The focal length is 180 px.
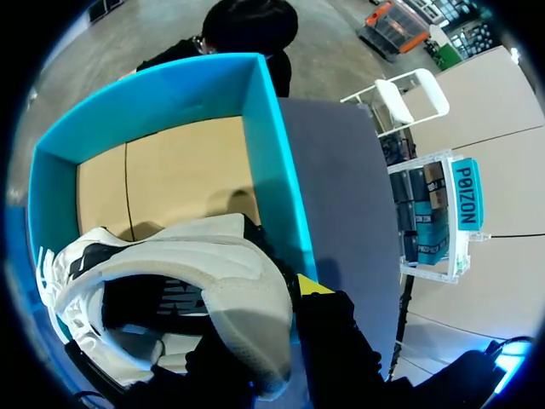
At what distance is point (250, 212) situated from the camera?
0.865 feet

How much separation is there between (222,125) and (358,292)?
0.410 m

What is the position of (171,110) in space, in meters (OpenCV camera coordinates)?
(-0.157, -0.138, 0.184)

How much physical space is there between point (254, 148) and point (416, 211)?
47.43 inches

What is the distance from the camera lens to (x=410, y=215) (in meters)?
1.036

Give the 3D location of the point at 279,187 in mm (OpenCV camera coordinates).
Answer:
(-4, -21, 164)

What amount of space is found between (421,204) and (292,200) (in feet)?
3.938

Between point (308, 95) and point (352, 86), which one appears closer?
point (308, 95)

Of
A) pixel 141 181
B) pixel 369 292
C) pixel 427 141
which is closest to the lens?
pixel 141 181

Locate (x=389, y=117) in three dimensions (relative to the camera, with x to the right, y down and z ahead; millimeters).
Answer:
(1205, -1057, 1599)

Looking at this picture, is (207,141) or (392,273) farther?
(392,273)

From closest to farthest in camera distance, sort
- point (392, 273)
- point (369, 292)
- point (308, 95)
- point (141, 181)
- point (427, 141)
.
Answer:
1. point (141, 181)
2. point (369, 292)
3. point (392, 273)
4. point (308, 95)
5. point (427, 141)

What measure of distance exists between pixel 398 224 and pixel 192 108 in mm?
1382

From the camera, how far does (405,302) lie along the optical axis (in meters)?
1.385

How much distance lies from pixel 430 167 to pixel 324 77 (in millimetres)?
1203

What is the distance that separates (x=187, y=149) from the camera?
0.235 metres

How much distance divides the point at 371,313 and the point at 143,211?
1.655 feet

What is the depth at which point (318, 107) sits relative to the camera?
0.322 metres

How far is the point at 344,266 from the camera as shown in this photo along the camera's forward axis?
31.8cm

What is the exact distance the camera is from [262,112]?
0.529ft

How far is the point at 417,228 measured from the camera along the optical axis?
3.236 feet

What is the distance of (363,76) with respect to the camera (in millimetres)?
1511

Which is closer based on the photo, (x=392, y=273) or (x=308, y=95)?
(x=392, y=273)
